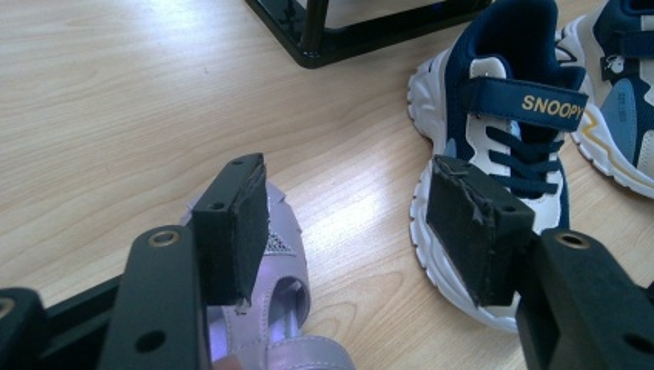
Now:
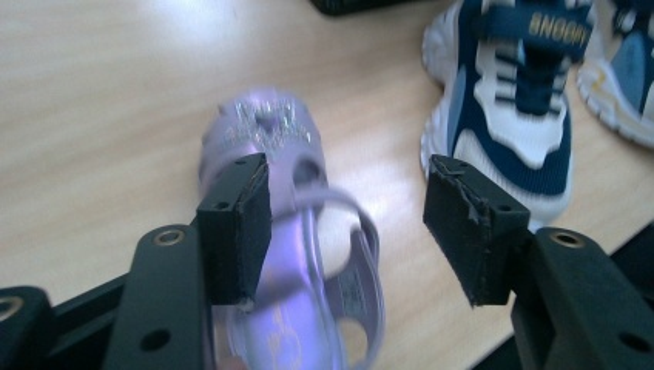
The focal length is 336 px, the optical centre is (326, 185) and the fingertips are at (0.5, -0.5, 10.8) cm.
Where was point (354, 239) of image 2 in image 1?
out of view
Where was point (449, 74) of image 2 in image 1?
[437, 133]
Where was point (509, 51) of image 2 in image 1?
[501, 129]
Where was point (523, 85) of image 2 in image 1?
[517, 165]
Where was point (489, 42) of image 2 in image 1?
[479, 119]
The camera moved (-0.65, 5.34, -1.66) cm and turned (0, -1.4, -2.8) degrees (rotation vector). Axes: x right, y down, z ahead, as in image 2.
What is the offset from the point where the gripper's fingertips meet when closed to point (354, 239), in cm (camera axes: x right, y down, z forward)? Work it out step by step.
Same point in image 1: out of view, so can't triangulate
Depth by eye ≈ 14.2 cm
Right of the camera = (x - centre x) × depth / focal length = (354 - 326) × 14.2 / 336 = 1.2 cm
Down from the camera = (y - centre y) × depth / focal length = (239 - 185) × 14.2 / 336 = 2.3 cm
Offset = (right, down, depth) - fingertips = (1.2, 2.3, 14.2) - (0.5, -0.5, 10.8) = (0.7, 2.8, 3.4) cm
Is that point where the fingertips would close? no
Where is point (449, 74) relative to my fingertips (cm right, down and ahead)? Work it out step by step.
Same point in image 1: (437, 133)
Lens distortion: small
Without the rotation = (437, 133) rotated by (0, 1.4, 2.8) degrees = (449, 138)
Parallax in y = 138 - 74 = 64 px
Pixels from centre = 138 - 185 = -47 px
Depth = (focal length × move down - pixels from centre × move ahead) / parallax = (336 × 5.34 - (-47) × (-1.66)) / 64 = (1794.24 - 78.02) / 64 = 1716.22 / 64 = 26.8 cm
Right of the camera = (x - centre x) × depth / focal length = (449 - 326) × 26.8 / 336 = 9.8 cm
Down from the camera = (y - centre y) × depth / focal length = (74 - 185) × 26.8 / 336 = -8.9 cm
Offset = (right, down, depth) - fingertips = (9.8, -8.9, 26.8) - (0.5, -0.5, 10.8) = (9.3, -8.4, 16.0) cm
Is that point where the fingertips would close? no
